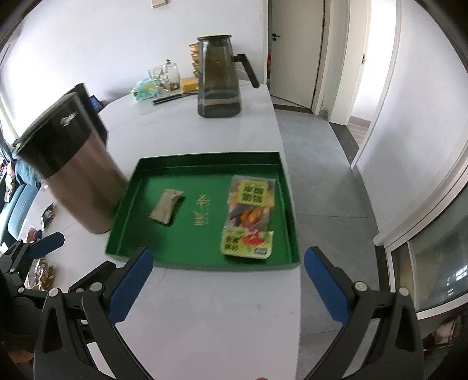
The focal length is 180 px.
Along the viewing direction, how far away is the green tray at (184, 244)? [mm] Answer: ~272 mm.
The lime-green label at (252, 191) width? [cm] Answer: ~3.9 cm.
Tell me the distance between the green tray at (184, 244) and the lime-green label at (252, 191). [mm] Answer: ~135 mm.
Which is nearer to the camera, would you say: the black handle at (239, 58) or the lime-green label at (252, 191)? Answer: The lime-green label.
